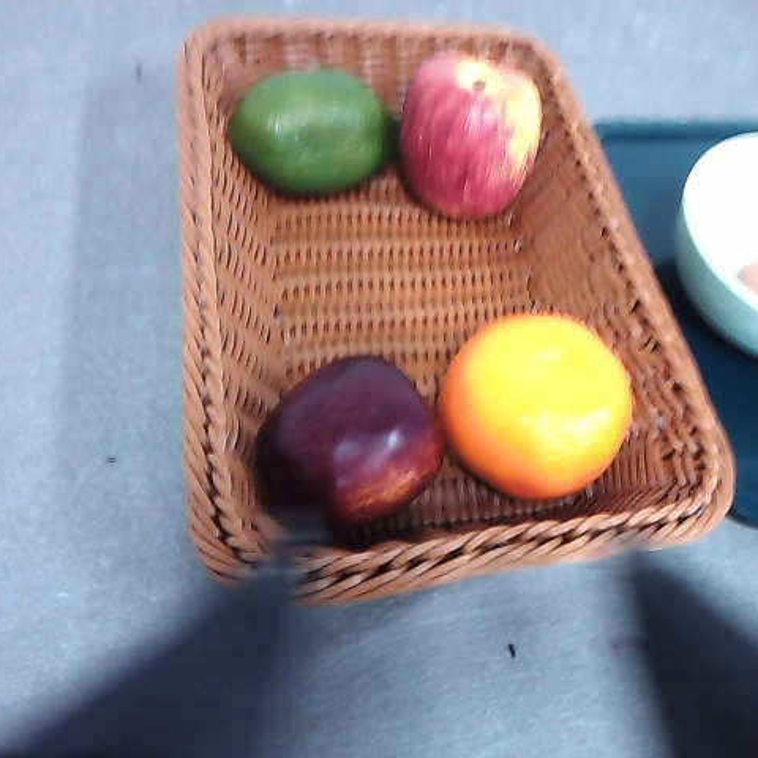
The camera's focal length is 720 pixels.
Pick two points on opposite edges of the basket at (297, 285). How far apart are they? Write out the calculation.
Actual span ≈ 20.0 cm
Edges: (184, 312), (667, 303)
Span in the image = √((667 − 184)² + (312 − 303)²) = 483 px
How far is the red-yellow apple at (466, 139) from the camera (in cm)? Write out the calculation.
Actual span ≈ 7.6 cm
Edges: (448, 215), (486, 62)
Span in the image = √((486 − 448)² + (215 − 62)²) = 158 px
Depth = focal length × actual span / span in the image = 720 × 7.6 / 158 = 34.6 cm
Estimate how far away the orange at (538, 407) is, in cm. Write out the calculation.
Actual span ≈ 7.2 cm
Edges: (470, 339), (601, 471)
Span in the image = √((601 − 470)² + (471 − 339)²) = 186 px
Depth = focal length × actual span / span in the image = 720 × 7.2 / 186 = 27.9 cm
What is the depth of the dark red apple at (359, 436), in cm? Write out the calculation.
Actual span ≈ 6.2 cm
Edges: (276, 500), (417, 394)
Span in the image = √((417 − 276)² + (500 − 394)²) = 176 px
Depth = focal length × actual span / span in the image = 720 × 6.2 / 176 = 25.4 cm
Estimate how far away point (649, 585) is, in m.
0.102
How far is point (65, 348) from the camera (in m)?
0.323
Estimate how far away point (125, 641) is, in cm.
26.2
